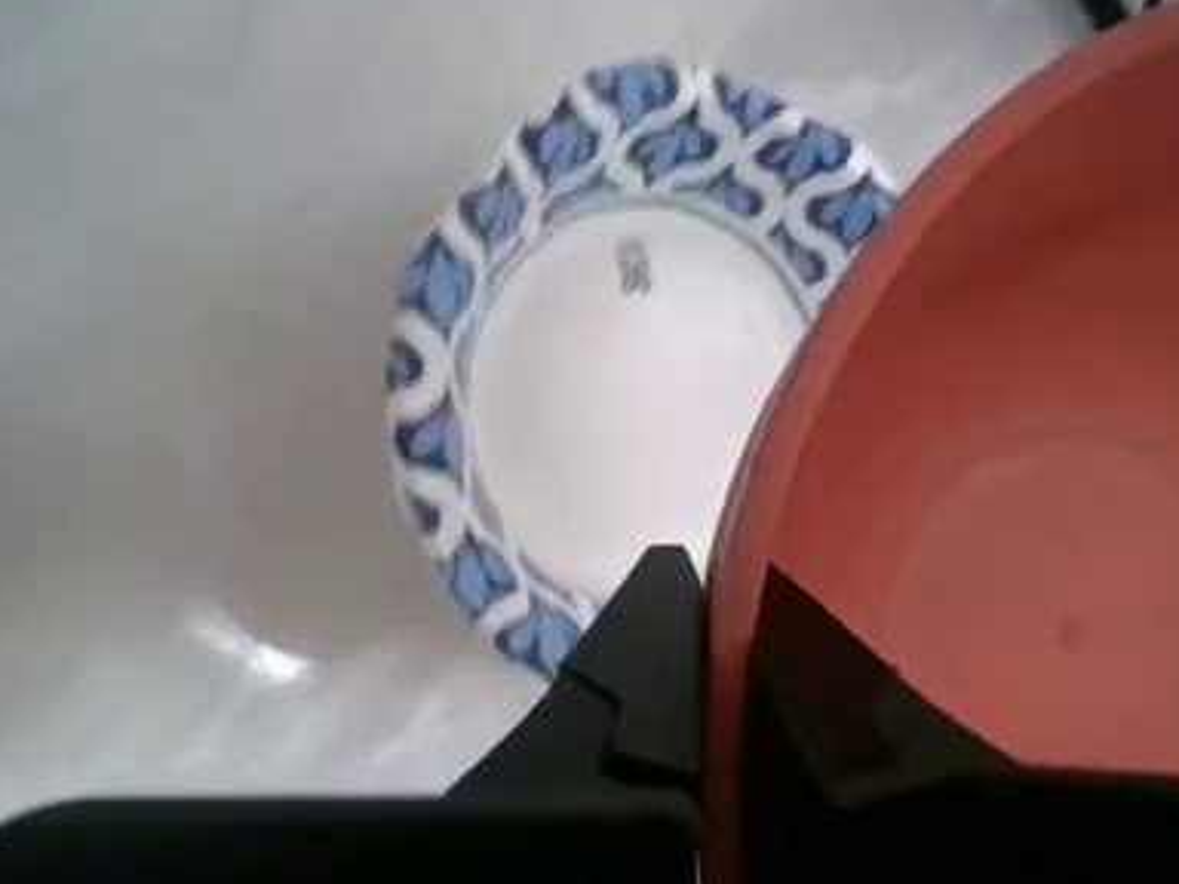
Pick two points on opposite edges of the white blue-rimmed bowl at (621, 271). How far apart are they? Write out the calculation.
True span ≈ 15.9 cm
Edges: (457, 598), (732, 80)
Span in the image = √((732 - 457)² + (598 - 80)²) = 586 px
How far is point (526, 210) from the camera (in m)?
0.267
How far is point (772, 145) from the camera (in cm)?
29.0
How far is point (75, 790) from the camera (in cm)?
25.6
